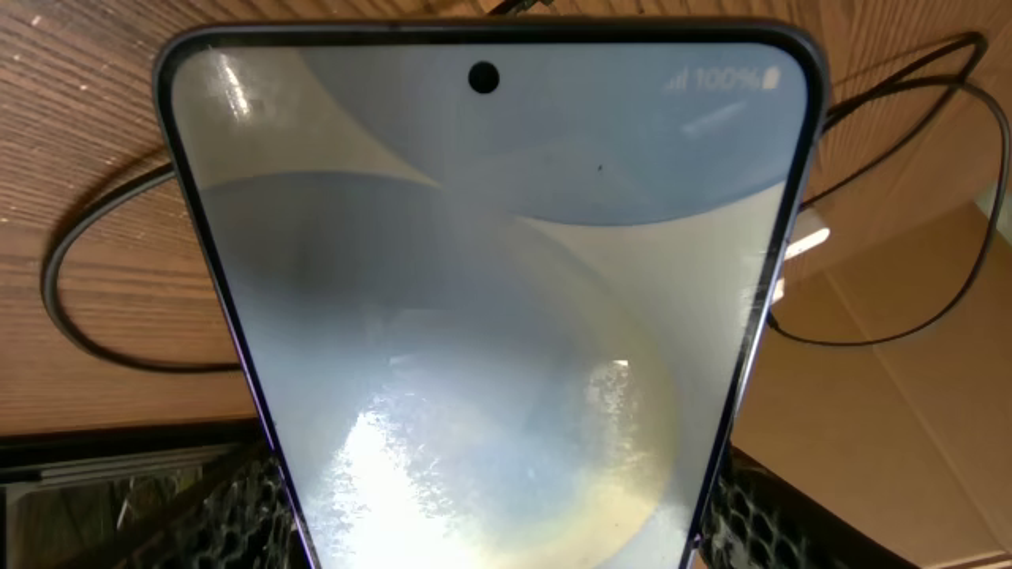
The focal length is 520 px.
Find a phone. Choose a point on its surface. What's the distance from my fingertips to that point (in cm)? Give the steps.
Where the fingertips would meet: pixel (502, 467), depth: about 9.5 cm
Phone: pixel (490, 316), depth: about 7.0 cm
Ahead = object depth - fingertip depth = 7.0 - 9.5 = -2.5 cm
Right of the fingertips: about -0.1 cm
Down from the fingertips: about -2.9 cm
Total distance = sqrt(ahead^2 + right^2 + down^2) = sqrt((-2.5)^2 + (-0.1)^2 + (-2.9)^2) = 3.8 cm
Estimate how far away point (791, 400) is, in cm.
80.0
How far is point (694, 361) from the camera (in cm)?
7.3
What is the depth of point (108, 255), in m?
0.19
